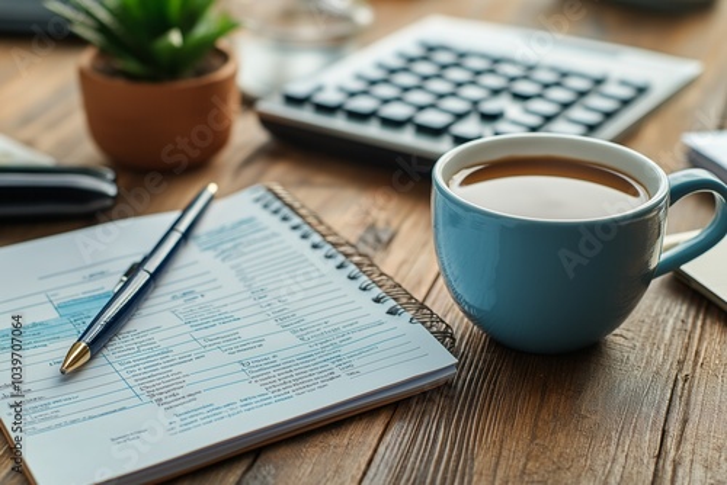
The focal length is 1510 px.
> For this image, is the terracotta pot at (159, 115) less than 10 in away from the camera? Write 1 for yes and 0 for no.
0
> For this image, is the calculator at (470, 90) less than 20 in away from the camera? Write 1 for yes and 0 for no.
0
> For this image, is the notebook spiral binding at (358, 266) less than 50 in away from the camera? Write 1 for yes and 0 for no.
1
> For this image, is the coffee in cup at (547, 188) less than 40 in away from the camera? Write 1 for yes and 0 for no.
1
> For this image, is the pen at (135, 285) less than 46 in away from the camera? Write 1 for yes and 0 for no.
1
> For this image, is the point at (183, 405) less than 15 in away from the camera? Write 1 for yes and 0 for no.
0
